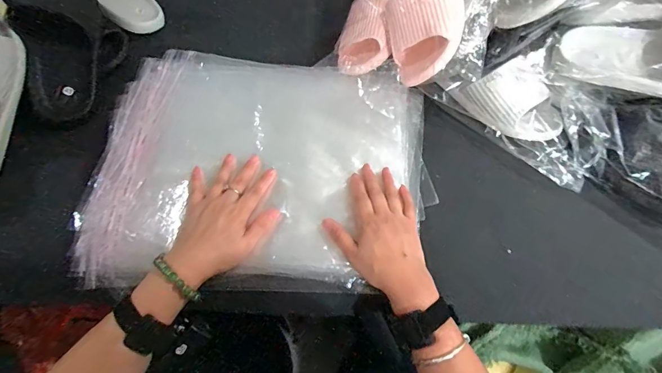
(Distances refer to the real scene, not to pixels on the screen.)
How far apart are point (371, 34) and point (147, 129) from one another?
1.197 ft

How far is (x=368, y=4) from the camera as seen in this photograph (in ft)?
1.766

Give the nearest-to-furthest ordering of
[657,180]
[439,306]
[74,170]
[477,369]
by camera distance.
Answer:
[477,369]
[439,306]
[657,180]
[74,170]

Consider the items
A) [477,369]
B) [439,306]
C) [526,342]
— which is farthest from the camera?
[526,342]

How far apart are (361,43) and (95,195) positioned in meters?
0.435

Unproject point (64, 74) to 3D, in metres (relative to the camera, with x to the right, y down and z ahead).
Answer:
(-0.419, -0.175, 0.542)

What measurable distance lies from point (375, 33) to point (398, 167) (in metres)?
0.218

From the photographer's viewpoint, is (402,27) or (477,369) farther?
(402,27)

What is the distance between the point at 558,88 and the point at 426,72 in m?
0.225

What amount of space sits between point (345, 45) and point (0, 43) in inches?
19.28

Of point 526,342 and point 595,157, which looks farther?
point 526,342

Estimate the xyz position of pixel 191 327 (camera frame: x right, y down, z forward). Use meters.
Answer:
(-0.164, 0.164, 0.403)

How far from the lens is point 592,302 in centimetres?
49.3

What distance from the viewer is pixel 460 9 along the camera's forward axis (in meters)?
0.478

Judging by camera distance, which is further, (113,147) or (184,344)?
(113,147)

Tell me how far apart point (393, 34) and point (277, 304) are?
419 millimetres

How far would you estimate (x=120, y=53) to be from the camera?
1.978 feet

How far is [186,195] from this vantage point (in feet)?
1.534

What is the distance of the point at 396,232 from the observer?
421 millimetres

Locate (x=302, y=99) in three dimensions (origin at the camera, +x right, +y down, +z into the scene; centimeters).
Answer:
(-4.4, -13.1, 52.1)

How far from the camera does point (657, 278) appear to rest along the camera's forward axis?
46.6cm

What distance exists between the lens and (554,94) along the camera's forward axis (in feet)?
1.782

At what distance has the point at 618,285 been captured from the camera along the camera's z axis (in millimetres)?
481
